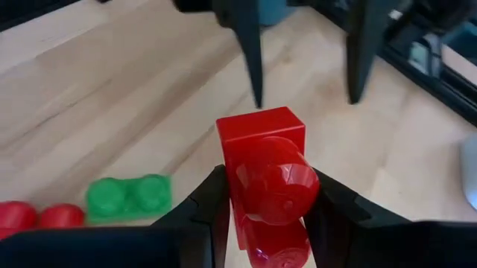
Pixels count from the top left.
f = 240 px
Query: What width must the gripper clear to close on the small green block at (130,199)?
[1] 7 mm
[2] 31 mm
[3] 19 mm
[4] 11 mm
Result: [2]
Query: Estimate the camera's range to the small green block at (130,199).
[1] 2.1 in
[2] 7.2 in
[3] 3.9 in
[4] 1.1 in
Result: [2]
